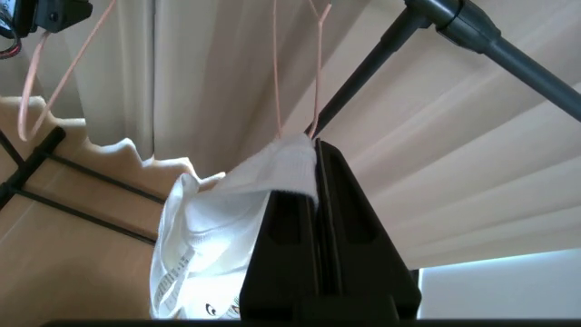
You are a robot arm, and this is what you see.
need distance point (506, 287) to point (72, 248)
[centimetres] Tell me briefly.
161.4cm or so.

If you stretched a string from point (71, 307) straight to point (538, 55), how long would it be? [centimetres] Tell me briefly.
About 143.5cm apart.

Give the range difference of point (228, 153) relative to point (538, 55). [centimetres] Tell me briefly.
by 66.0cm

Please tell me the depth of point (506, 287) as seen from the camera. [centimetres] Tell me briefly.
Looks like 109.8cm.

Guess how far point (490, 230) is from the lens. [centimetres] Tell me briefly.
The depth is 100.9cm.

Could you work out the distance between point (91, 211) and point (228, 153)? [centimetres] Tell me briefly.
They're about 57.9cm apart.

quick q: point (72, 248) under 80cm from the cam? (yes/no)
No

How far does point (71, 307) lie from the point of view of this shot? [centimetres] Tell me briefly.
Its depth is about 99.5cm.

